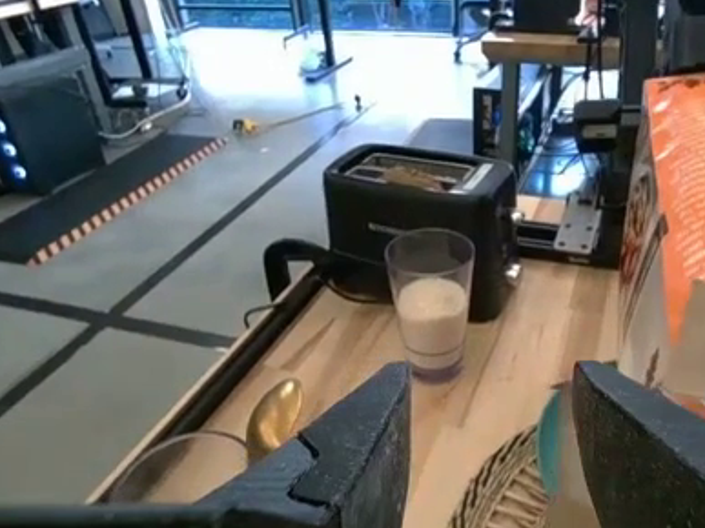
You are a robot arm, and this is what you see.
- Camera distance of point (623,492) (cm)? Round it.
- Somewhere near 8 centimeters.
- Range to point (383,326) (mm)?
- Looks like 716 millimeters.
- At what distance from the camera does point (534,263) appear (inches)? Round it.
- About 31 inches from the camera.
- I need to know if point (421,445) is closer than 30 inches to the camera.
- yes
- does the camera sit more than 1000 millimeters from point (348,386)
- no
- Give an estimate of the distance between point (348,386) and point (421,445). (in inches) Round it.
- approx 4 inches
